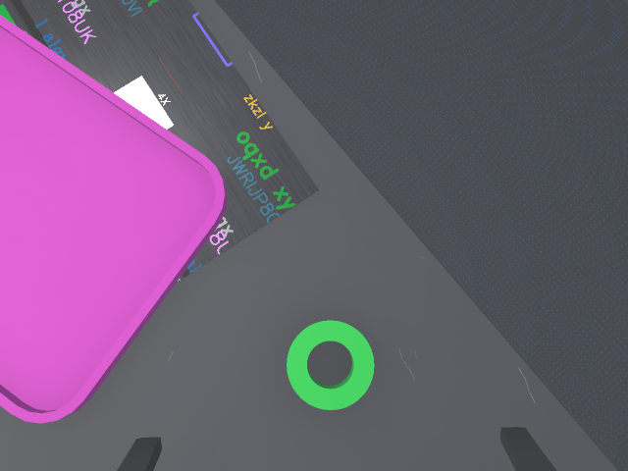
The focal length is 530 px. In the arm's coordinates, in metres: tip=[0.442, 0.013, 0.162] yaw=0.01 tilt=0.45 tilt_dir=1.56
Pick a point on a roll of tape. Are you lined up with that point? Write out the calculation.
Roll of tape: pixel (335, 392)
Going straight down, the gripper lands at: (324, 370)
Offset right in the picture ≈ 0.007 m
Offset up in the picture ≈ -0.013 m
Picture right, in the arm's axes = (cos(yaw), sin(yaw)) = (cos(0.01), sin(0.01)) = (1.000, 0.010)
Picture up, in the arm's axes = (-sin(yaw), cos(yaw)) = (-0.010, 1.000)
Move = offset right × picture right + offset up × picture up = 0.007 × (1.000, 0.010) + (-0.013) × (-0.010, 1.000) = (0.007, -0.013) m
New position = tip + move = (0.442, 0.013) + (0.007, -0.013) = (0.449, 0.000) m
Distance to move = √(0.007² + (-0.013)²) = 0.015 m
Lined up (within 0.02 m)? 0.015 < 0.02, so yes
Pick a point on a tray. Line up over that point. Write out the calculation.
Tray: pixel (84, 227)
Going straight down, the gripper lands at: (324, 370)
Offset right in the picture ≈ -0.174 m
Offset up in the picture ≈ 0.109 m
Picture right, in the arm's axes = (cos(yaw), sin(yaw)) = (cos(0.01), sin(0.01)) = (1.000, 0.010)
Picture up, in the arm's axes = (-sin(yaw), cos(yaw)) = (-0.010, 1.000)
Move = offset right × picture right + offset up × picture up = -0.174 × (1.000, 0.010) + 0.109 × (-0.010, 1.000) = (-0.175, 0.107) m
New position = tip + move = (0.442, 0.013) + (-0.175, 0.107) = (0.267, 0.120) m
Distance to move = √((-0.175)² + 0.107²) = 0.205 m
Already lined up (within 0.02 m)? 0.205 ≥ 0.02, so no
